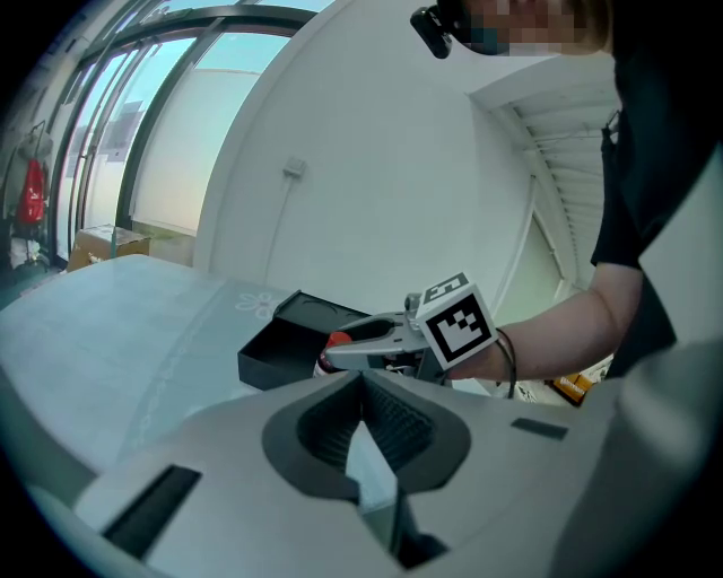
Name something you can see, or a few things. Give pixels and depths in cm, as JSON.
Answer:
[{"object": "box", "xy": [271, 350], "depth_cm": 28.0}]

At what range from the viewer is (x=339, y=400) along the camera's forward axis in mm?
77

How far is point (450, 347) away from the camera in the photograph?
14.6 cm

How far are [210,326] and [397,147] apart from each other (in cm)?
108.6

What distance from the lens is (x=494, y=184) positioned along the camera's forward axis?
3.328 ft

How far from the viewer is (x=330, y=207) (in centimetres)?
77.1

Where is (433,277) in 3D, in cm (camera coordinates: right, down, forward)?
(46.8, -7.3, 108.2)

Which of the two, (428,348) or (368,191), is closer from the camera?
(428,348)

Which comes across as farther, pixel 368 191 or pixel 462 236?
pixel 462 236

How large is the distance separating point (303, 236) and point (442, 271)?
0.893 m

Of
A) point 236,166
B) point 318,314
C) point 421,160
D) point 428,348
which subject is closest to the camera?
point 428,348

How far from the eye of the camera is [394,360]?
181 millimetres

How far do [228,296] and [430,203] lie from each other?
1.070 metres

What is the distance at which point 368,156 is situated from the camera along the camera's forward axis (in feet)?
2.418

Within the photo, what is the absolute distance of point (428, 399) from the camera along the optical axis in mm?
64

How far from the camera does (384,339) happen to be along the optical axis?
0.192 meters

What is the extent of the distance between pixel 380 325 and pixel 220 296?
1.426 ft

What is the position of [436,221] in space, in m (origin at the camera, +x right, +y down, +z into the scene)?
(0.455, -0.409, 0.963)
